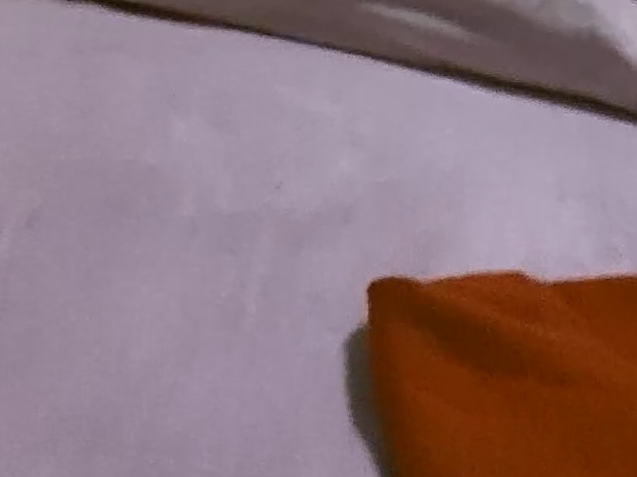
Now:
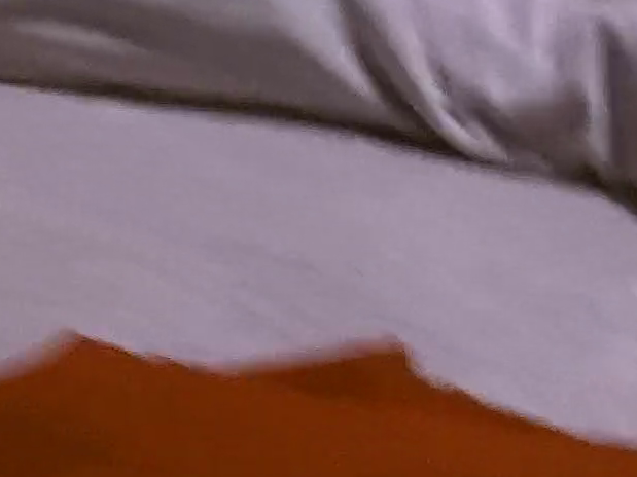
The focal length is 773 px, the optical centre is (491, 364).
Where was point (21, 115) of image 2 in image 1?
[380, 81]
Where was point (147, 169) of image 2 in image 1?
[505, 135]
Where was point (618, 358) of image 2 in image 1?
out of view
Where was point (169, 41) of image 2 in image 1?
[506, 35]
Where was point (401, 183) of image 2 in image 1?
out of view
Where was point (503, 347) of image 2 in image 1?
out of view
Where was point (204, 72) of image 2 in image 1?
[534, 64]
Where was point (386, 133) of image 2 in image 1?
out of view
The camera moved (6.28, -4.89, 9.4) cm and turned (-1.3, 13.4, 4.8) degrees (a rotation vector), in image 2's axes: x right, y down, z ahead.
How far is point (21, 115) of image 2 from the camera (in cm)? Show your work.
Match in image 1: (380, 81)
Lens distortion: too large to triangulate
Depth by eye ≈ 35.7 cm
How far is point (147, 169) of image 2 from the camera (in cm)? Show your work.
Match in image 1: (505, 135)
Lens distortion: too large to triangulate
Depth by eye ≈ 35.4 cm
